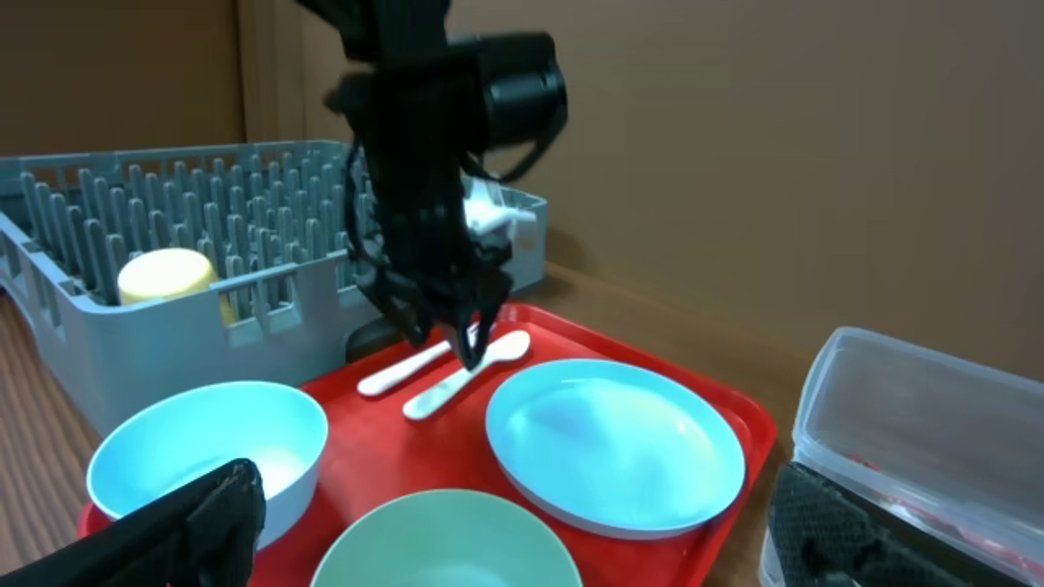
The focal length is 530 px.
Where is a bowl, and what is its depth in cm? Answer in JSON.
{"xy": [255, 421], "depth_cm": 34.4}
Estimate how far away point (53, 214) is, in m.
0.55
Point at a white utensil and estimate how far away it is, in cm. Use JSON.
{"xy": [509, 348], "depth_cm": 49.5}
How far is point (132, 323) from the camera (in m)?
0.32
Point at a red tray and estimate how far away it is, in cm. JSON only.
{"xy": [393, 457], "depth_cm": 36.4}
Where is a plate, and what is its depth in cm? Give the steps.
Location: (614, 445)
Endpoints: (488, 407), (737, 490)
Apparent size = √((737 − 488)² + (490 − 407)²) = 262 px
Actual size ≈ 17.9 cm
Distance from the camera = focal length × actual size ÷ apparent size = 530 × 17.9 ÷ 262 = 36.2 cm
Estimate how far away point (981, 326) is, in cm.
47.8
